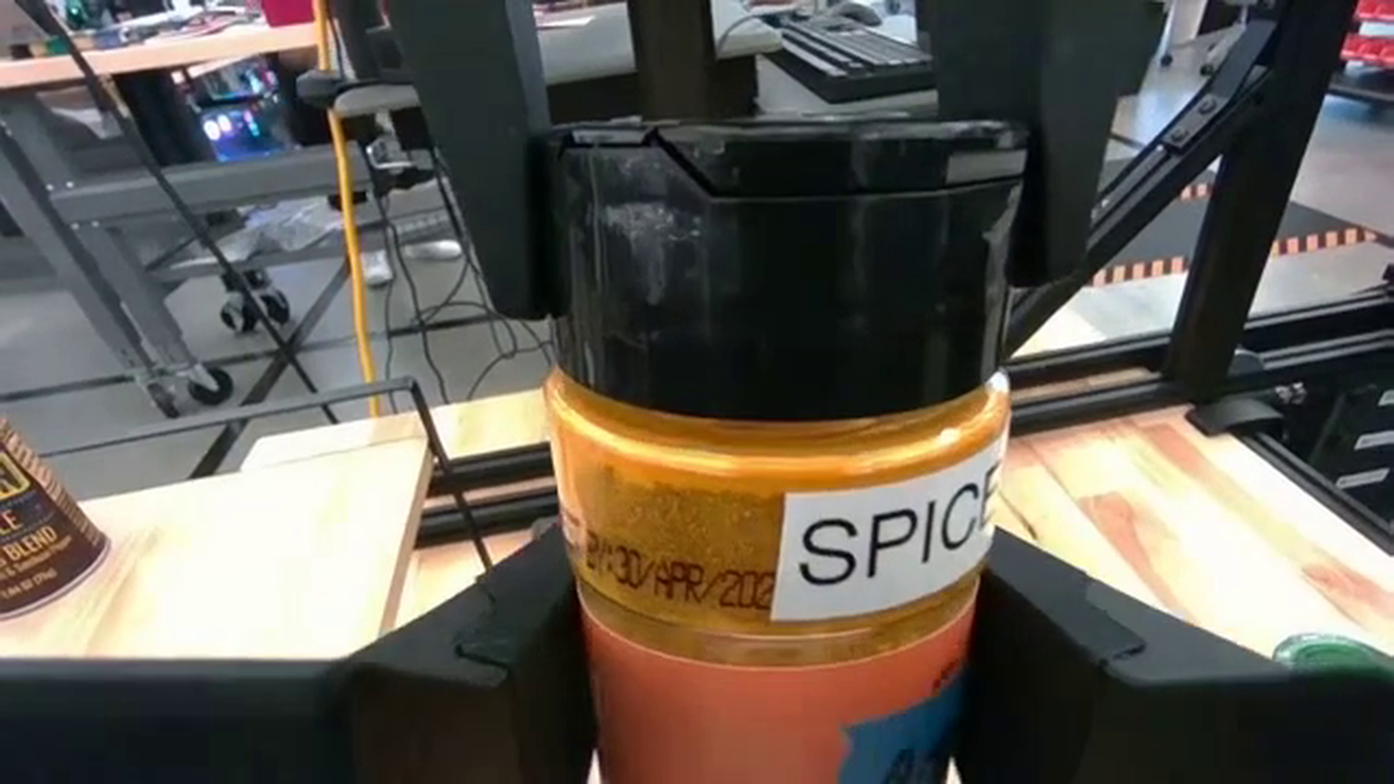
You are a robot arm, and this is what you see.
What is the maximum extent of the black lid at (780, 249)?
0.040 m
